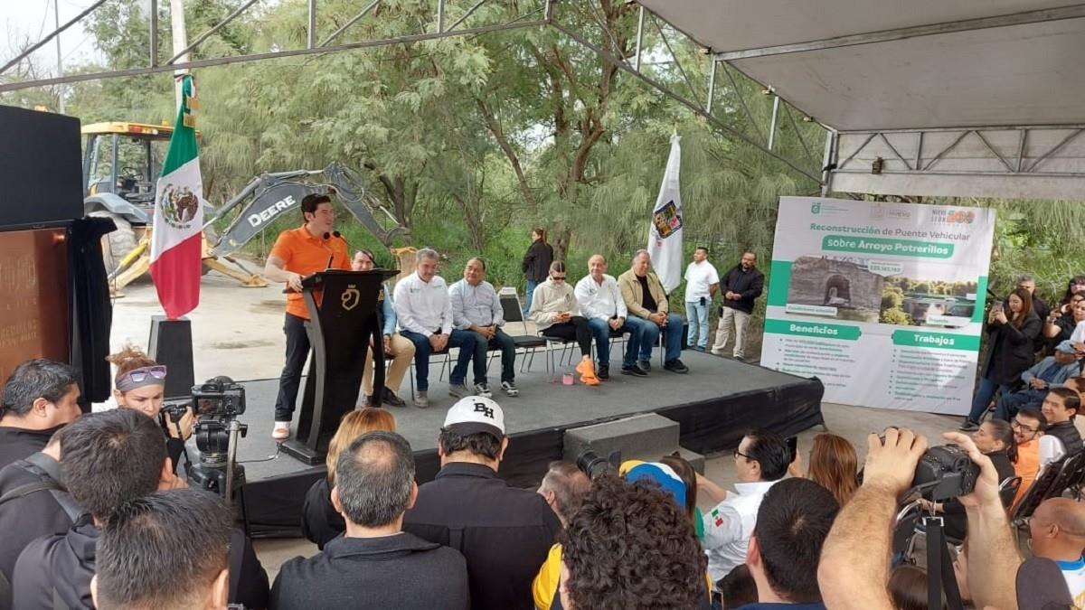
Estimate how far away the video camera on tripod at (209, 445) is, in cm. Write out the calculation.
Edge pixels: (226, 376), (226, 498)
Real size ≈ 38.6 cm
Size in pixels = 498 - 376 = 122 px
Focal length ≈ 760 px
Distance = focal length * real size / size in pixels = 760 * 38.6 / 122 = 240.5 cm
